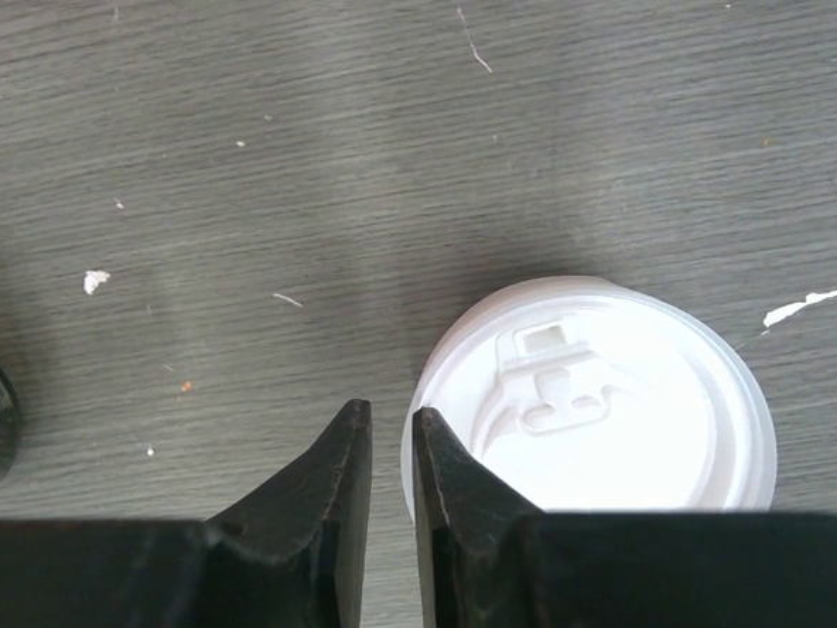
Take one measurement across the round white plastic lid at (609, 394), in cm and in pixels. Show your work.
True size: about 9.0 cm
Edge pixels: (413, 399), (759, 391)
Apparent size = sqrt((759 - 413)^2 + (399 - 391)^2) = 346 px
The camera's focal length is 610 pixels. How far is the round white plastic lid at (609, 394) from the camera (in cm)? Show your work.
Depth = focal length * true size / apparent size = 610 * 9.0 / 346 = 15.9 cm
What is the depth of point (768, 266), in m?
0.194
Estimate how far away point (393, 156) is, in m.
0.189
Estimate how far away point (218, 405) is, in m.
0.213
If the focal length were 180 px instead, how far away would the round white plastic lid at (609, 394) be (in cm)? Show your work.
Depth = focal length * true size / apparent size = 180 * 9.0 / 346 = 4.7 cm
